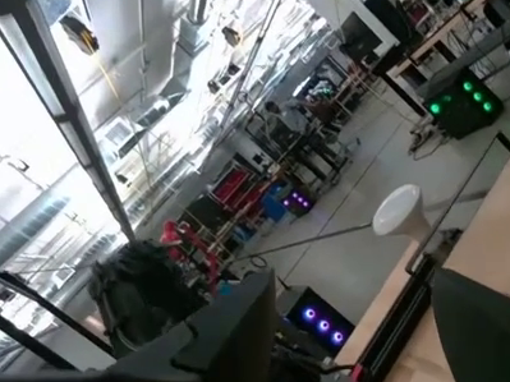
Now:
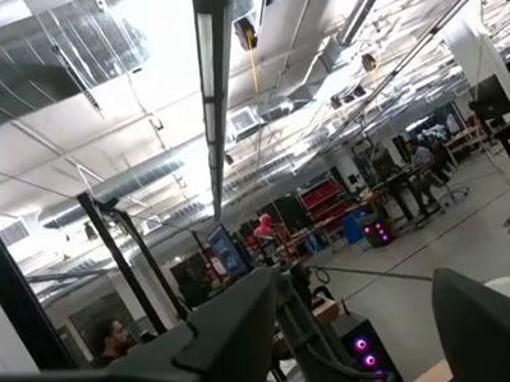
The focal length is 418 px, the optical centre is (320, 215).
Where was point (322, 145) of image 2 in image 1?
[216, 134]
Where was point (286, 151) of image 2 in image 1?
[181, 152]
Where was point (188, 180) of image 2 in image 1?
[85, 215]
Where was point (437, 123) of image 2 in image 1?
[320, 79]
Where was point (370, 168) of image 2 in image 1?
[270, 142]
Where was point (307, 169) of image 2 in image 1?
[210, 164]
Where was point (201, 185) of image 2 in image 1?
[102, 216]
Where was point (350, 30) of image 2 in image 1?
[198, 5]
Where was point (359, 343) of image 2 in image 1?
[308, 312]
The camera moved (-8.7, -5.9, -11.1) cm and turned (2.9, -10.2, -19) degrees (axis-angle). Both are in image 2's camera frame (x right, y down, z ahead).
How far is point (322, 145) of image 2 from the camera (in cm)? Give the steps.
Same point in image 1: (216, 134)
Lens distortion: small
With the camera's turn undone = (216, 134) rotated by (-2.9, 10.2, 19) degrees = (319, 141)
Shift in y = 141 - 145 = -4 px, too small to triangulate
Estimated depth ≈ 555.7 cm
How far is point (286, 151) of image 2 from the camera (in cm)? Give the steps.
Same point in image 1: (181, 152)
Lens distortion: small
With the camera's turn undone = (181, 152) rotated by (-2.9, 10.2, 19) degrees = (282, 147)
Shift in x = 282 - 286 = -4 px, too small to triangulate
Estimated depth ≈ 552.8 cm
